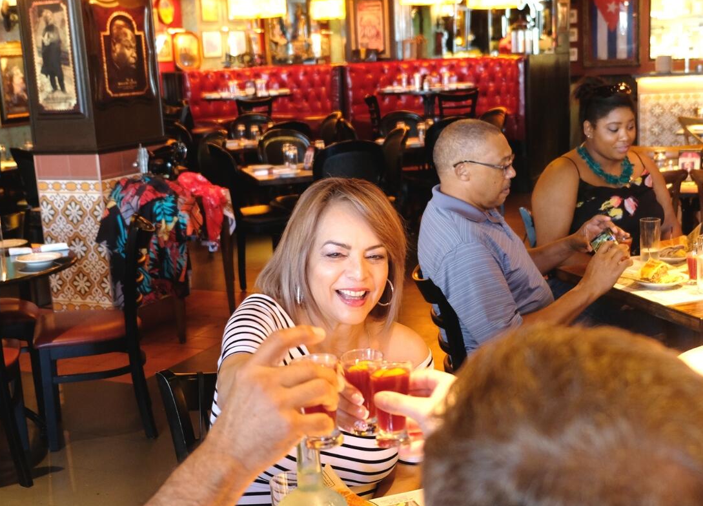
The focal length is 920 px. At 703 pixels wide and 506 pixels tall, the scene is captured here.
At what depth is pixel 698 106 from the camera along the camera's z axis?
10955mm

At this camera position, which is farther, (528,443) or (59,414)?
(59,414)

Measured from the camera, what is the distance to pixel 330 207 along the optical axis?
224 cm

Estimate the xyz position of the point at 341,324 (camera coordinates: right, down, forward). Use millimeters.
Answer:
(-24, 177, 2274)

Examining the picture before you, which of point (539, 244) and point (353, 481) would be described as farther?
point (539, 244)

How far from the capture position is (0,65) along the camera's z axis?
11.3 metres

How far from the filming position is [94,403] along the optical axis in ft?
15.8

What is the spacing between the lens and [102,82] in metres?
5.93

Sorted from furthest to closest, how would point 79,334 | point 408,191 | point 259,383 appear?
1. point 408,191
2. point 79,334
3. point 259,383

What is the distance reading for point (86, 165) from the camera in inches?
232

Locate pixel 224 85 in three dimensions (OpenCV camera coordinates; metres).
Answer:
(-1.94, -2.57, 14.12)

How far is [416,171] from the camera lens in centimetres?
972

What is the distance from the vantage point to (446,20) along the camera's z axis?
16.1 meters

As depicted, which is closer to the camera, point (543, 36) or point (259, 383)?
point (259, 383)

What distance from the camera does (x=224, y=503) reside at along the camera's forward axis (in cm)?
124

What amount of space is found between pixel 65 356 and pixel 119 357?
1.37 m

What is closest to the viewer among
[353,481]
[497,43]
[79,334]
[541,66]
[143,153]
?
[353,481]

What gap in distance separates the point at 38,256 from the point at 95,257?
1529mm

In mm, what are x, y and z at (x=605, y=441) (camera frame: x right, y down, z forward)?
(177, 131, 640)

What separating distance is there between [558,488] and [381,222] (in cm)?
165

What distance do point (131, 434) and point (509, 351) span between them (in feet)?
12.7

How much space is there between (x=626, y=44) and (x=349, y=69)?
510 centimetres

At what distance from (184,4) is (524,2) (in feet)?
18.8
